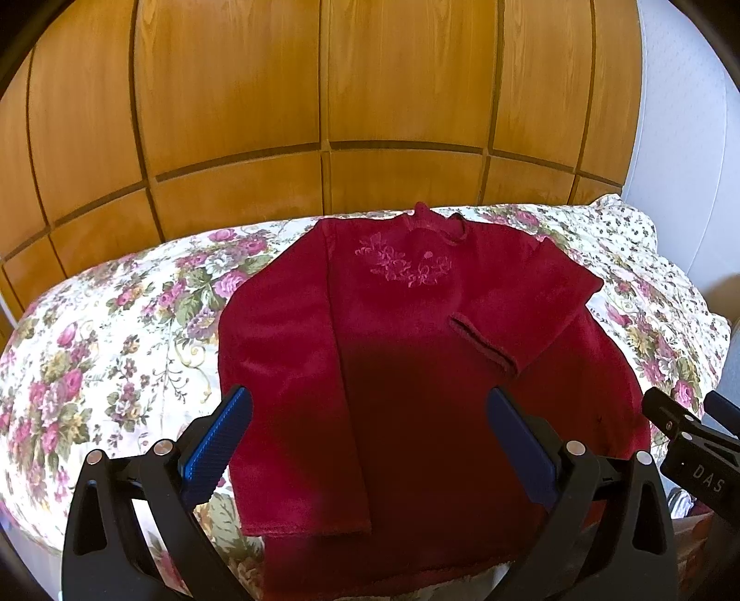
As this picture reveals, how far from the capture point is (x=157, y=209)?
1.524 ft

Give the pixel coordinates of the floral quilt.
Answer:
[116,334]

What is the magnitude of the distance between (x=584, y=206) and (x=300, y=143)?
0.860m

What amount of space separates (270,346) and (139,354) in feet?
0.625

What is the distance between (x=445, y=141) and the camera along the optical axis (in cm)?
53.8

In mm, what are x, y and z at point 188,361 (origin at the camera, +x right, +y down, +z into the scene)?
(-202, 59, 267)

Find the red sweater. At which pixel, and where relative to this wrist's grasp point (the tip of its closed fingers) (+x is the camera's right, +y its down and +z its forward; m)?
[416,350], offset (0.044, 0.006, 0.137)

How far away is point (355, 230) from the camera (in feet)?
1.424

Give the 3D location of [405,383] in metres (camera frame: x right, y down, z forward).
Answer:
(0.031, 0.066, 0.240)

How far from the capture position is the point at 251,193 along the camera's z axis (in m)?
0.519

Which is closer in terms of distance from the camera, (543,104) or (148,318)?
(148,318)

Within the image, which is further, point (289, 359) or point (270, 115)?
point (270, 115)

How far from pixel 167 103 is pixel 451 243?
0.594m

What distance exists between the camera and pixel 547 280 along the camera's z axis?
1.152ft

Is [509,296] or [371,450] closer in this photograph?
[371,450]

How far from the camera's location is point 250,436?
0.641ft

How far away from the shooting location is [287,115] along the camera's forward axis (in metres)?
0.436

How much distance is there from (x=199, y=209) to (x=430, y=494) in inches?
24.64

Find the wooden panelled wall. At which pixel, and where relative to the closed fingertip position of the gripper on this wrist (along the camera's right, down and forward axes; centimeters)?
[323,93], offset (-8.6, -44.2, 29.3)

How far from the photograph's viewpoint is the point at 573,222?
610 millimetres
